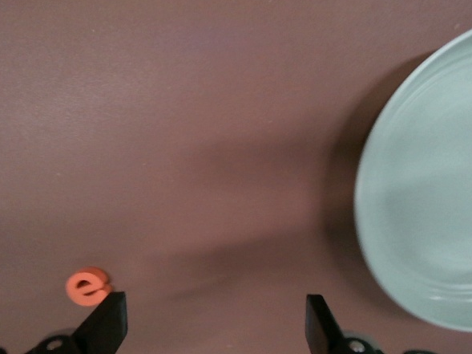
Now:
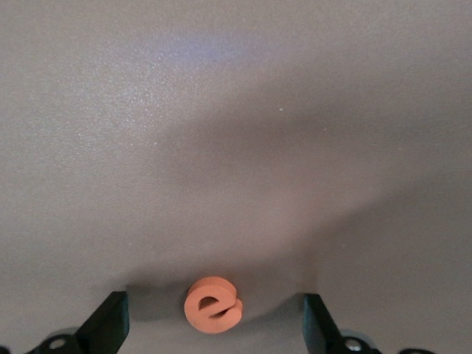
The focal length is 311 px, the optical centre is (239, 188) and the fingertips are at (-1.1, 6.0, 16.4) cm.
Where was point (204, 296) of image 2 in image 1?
[80, 279]
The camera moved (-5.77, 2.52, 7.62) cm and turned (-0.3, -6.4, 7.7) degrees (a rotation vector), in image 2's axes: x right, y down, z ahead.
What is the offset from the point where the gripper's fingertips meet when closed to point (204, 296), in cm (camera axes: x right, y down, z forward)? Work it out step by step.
Match in image 1: (80, 279)
Lens distortion: small
With the camera's turn undone = (80, 279) rotated by (0.3, 6.4, -7.7) degrees = (134, 290)
Disparity in x = 134 - 204 = -70 px
Pixels from centre = 134 - 239 = -105 px
Depth = (focal length * move right - pixels from centre * move ahead) / disparity = (311 * (-5.77) - (-105) * 7.62) / (-70) = (-1794.47 - (-800.1)) / (-70) = -994.37 / (-70) = 14.2 cm
Right of the camera = (x - centre x) * depth / focal length = (204 - 239) * 14.2 / 311 = -1.6 cm
Down from the camera = (y - centre y) * depth / focal length = (296 - 188) * 14.2 / 311 = 4.9 cm
From the fingertips = (right, down, depth) - fingertips = (-1.6, 4.9, 14.2) - (-1.1, 6.0, 16.4) = (-0.5, -1.1, -2.2) cm
Would closing now pinch that exact spot? maybe
